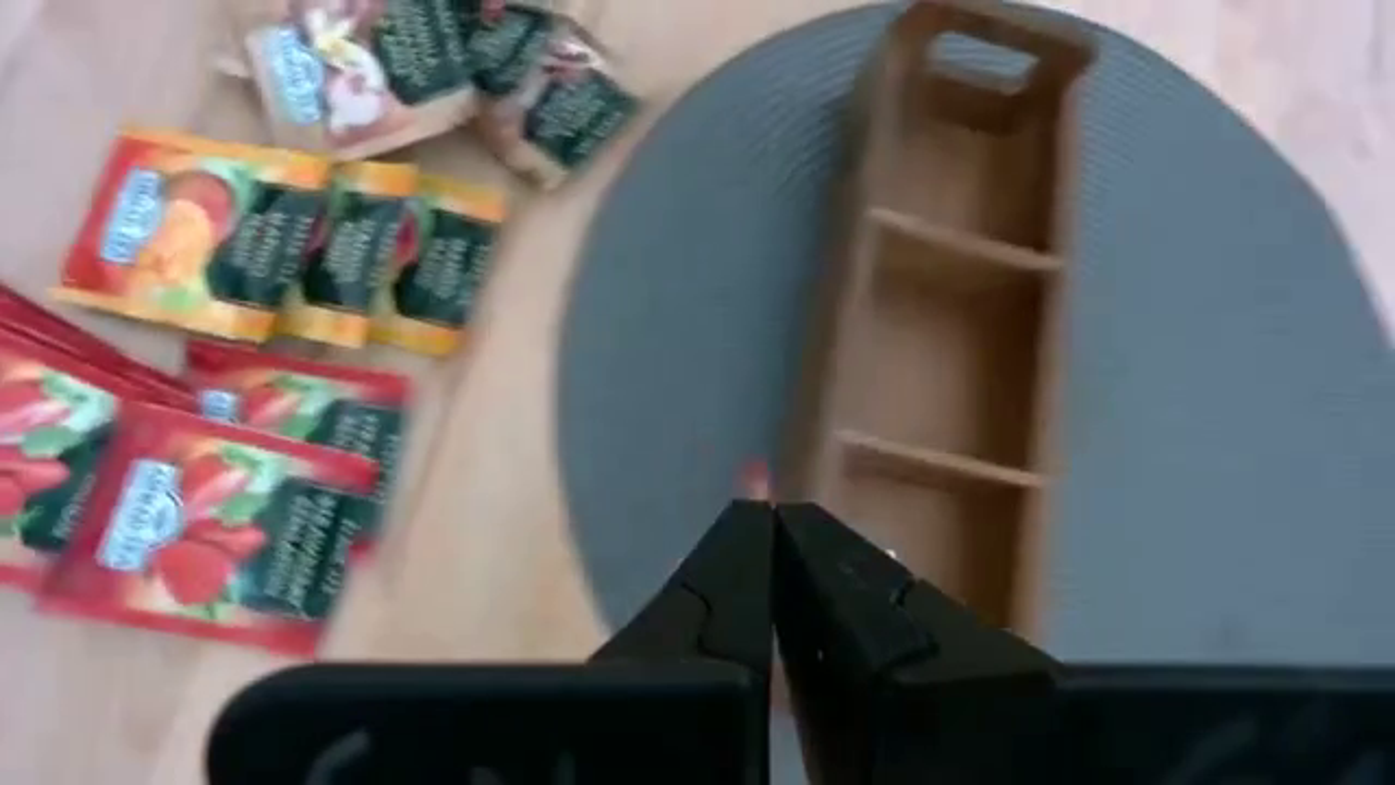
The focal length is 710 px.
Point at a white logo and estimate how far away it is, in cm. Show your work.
Location: (142, 530)
Edge pixels: (127, 571), (169, 465)
Size in pixels = √((169 − 127)² + (571 − 465)²) = 114 px
True size ≈ 3.2 cm
Distance from the camera = focal length × true size ÷ size in pixels = 710 × 3.2 ÷ 114 = 19.9 cm
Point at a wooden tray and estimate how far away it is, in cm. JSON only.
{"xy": [931, 363], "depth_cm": 26.8}
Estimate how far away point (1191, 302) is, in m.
0.303
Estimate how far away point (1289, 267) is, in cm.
31.5
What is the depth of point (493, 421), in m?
0.247
